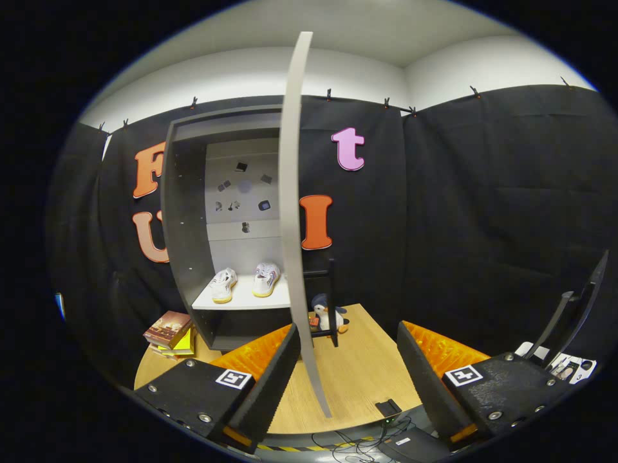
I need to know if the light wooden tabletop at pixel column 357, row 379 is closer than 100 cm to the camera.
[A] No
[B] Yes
B
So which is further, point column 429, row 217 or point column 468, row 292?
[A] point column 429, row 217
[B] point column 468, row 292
A
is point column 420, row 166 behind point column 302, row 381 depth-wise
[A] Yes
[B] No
A
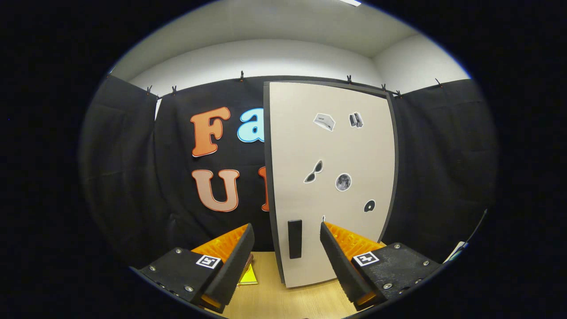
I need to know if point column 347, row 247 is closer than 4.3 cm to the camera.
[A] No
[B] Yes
A
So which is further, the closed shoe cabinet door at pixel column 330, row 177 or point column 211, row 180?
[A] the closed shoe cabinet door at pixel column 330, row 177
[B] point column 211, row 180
B
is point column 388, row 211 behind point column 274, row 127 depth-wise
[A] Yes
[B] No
A
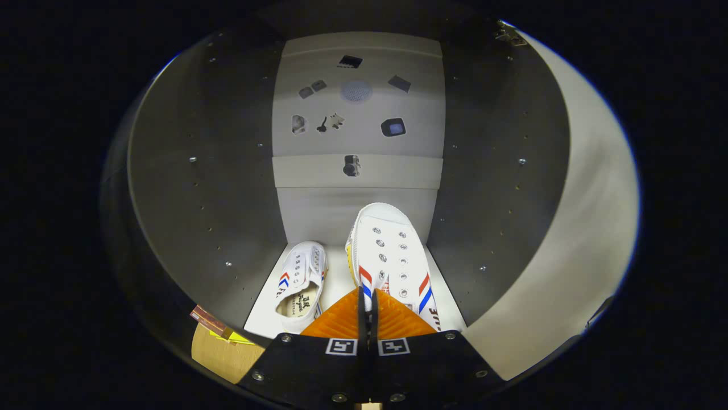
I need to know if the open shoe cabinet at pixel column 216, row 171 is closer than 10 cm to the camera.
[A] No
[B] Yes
A
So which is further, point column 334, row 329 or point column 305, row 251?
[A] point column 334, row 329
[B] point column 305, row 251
B
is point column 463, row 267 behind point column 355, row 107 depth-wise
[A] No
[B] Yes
A
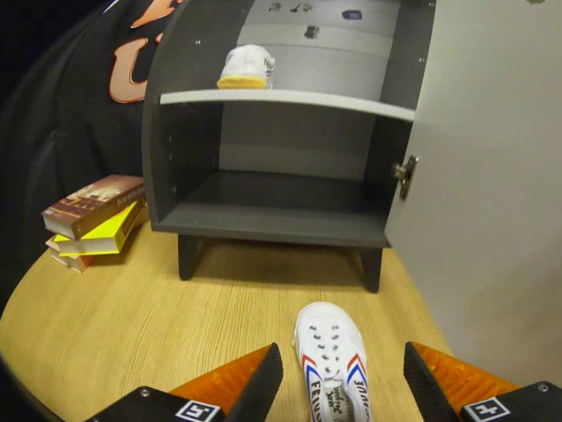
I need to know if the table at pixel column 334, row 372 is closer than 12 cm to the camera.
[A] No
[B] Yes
A
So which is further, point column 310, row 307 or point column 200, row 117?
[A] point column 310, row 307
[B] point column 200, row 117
B
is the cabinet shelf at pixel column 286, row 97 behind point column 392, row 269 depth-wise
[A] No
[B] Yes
A
